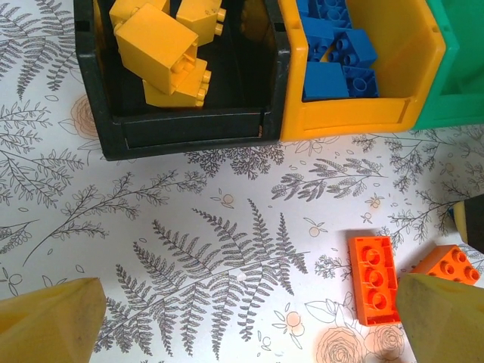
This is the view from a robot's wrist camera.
### To move the orange brick at (370, 252) away from the middle of the image, do I slide it left or right?
right

### Would the orange brick at (370, 252) survive a crop that discards the right half of the image?
no

### To tow the blue lego at (355, 51) over to the yellow-orange lego at (159, 47), which way should the robot drag it, left or right?
left

### If the wrist rolled 180 degrees so the camera is upside down, would the blue lego at (355, 51) show up to the right or left of the yellow-orange lego at (159, 47)?
left

